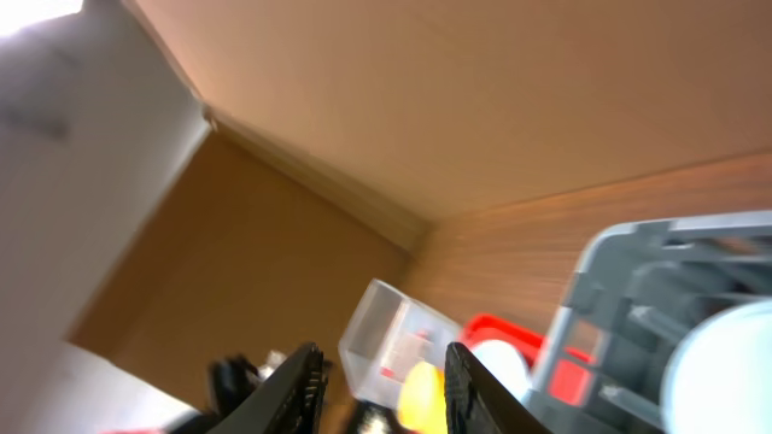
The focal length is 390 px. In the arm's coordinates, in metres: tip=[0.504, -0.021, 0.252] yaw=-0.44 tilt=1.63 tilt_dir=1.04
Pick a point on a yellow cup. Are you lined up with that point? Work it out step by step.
Yellow cup: at (422, 393)
Spot straight below the gripper: below the image
Error right in the image ≈ -0.210 m
Error up in the image ≈ 0.285 m
Image right, in the arm's axes = (cos(yaw), sin(yaw)) = (cos(-0.44), sin(-0.44)) = (0.905, -0.426)
Image up, in the arm's axes = (-sin(yaw), cos(yaw)) = (0.426, 0.905)
Move = error right * image right + error up * image up = -0.210 * (0.905, -0.426) + 0.285 * (0.426, 0.905) = (-0.069, 0.347) m
New position = tip + move = (0.504, -0.021) + (-0.069, 0.347) = (0.435, 0.326) m
Length of the move = sqrt((-0.069)^2 + 0.347^2) = 0.354 m
Lined up (within 0.02 m)? 0.354 >= 0.02, so no
